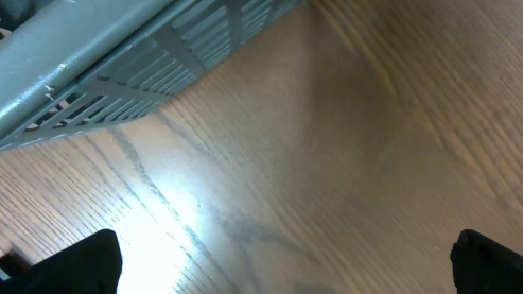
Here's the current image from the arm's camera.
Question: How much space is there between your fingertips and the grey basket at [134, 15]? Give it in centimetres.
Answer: roughly 7.1 centimetres

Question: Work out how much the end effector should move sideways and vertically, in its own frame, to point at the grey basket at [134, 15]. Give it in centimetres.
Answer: left 3.5 centimetres, then up 6.1 centimetres

